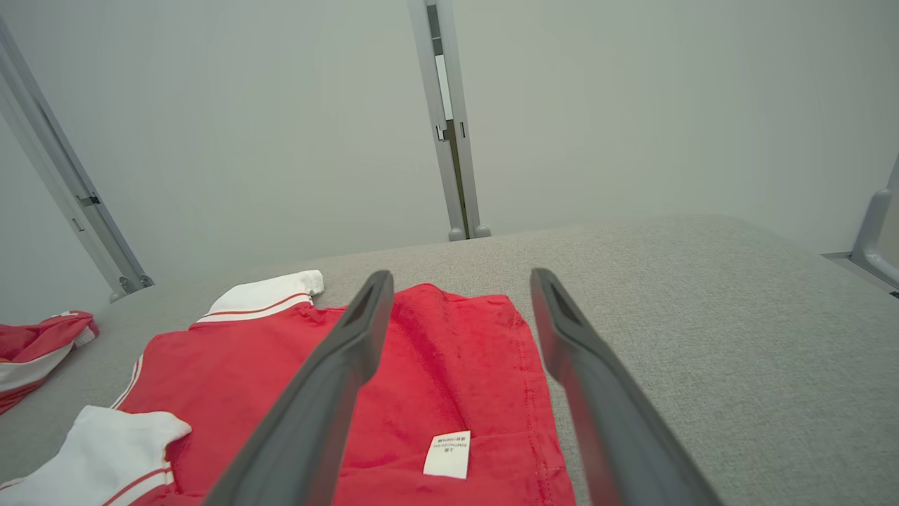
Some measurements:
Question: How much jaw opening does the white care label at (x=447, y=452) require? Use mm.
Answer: Roughly 26 mm

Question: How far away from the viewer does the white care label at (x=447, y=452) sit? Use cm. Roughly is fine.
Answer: Roughly 22 cm

